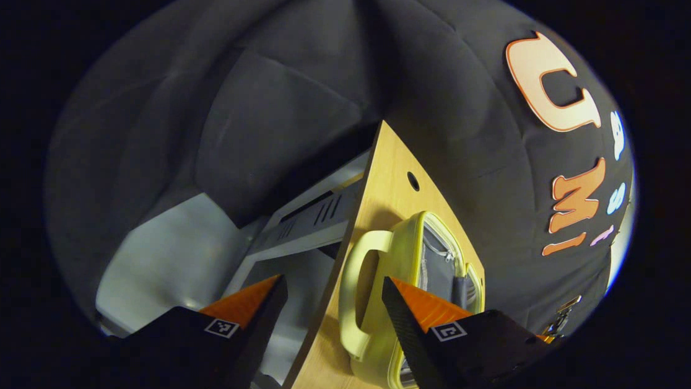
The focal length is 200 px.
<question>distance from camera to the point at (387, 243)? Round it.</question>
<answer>It's roughly 22 cm from the lens.</answer>
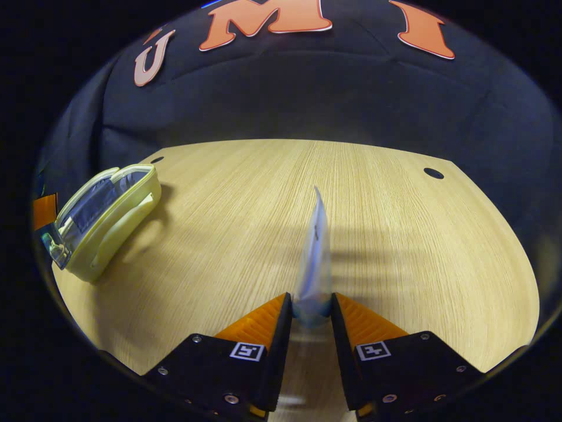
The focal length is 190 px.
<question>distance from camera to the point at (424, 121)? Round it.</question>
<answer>It's roughly 32 cm from the lens.</answer>
